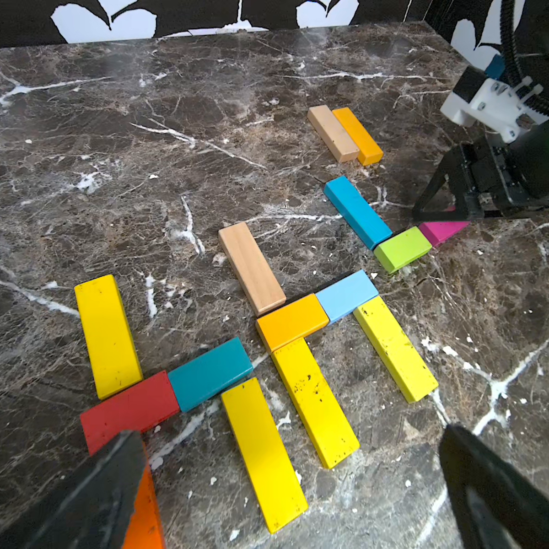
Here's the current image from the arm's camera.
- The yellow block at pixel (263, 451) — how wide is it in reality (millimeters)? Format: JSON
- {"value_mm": 30}
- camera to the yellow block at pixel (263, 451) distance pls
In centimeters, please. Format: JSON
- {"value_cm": 22.1}
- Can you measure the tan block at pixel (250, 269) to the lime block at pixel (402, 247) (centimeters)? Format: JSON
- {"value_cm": 16.7}
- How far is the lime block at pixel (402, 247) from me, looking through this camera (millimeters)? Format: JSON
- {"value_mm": 333}
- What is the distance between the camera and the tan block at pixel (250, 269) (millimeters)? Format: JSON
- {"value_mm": 290}
